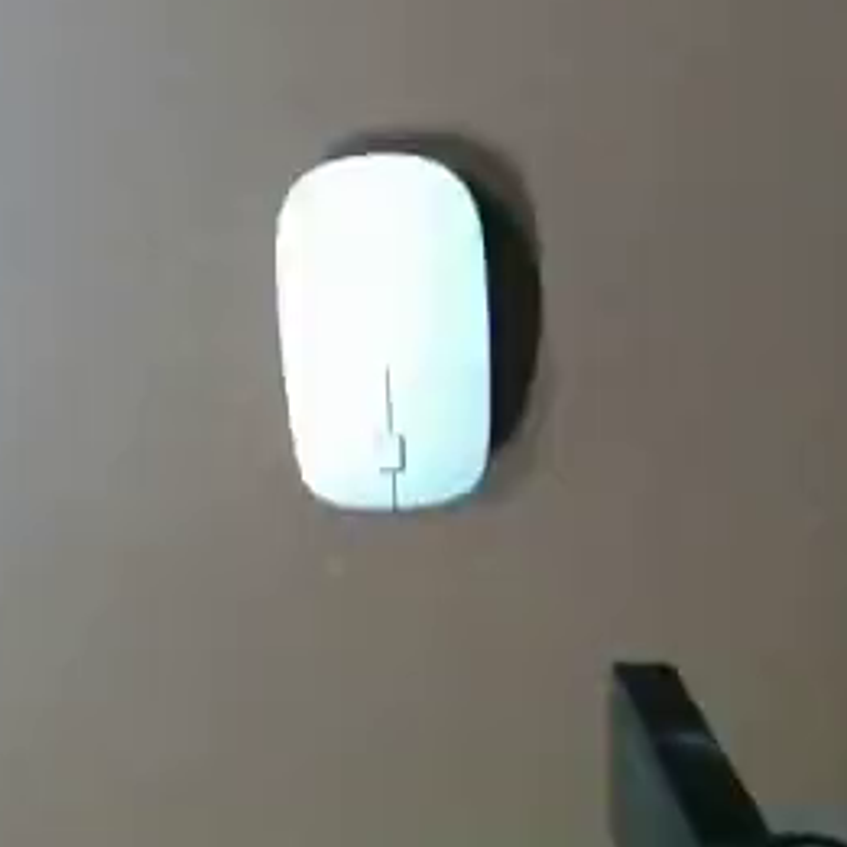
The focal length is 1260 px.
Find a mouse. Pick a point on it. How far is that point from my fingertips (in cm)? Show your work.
Where the fingertips would meet: pixel (250, 679), depth ≈ 15.6 cm
Mouse: pixel (387, 329), depth ≈ 36.1 cm
Forward = object depth - fingertip depth = 36.1 - 15.6 = 20.5 cm
Right of the fingertips ≈ 2.8 cm
Down from the fingertips ≈ -2.9 cm
Total distance = √(forward² + right² + down²) = √(20.5² + 2.8² + (-2.9)²) = 20.9 cm
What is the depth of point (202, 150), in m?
0.36
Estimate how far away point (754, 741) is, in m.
0.44
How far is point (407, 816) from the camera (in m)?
0.45
